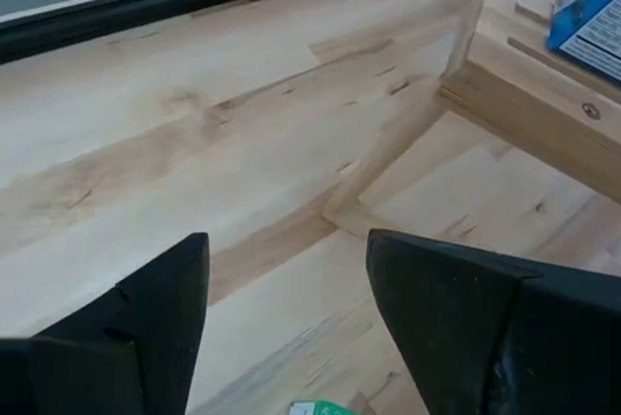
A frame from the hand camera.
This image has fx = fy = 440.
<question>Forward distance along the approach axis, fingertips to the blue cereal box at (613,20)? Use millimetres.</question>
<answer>86 mm</answer>
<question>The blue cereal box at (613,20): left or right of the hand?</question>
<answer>right</answer>
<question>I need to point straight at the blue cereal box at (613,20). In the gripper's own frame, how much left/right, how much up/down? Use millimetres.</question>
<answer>right: 134 mm; up: 55 mm</answer>
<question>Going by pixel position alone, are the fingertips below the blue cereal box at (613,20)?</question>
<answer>yes</answer>
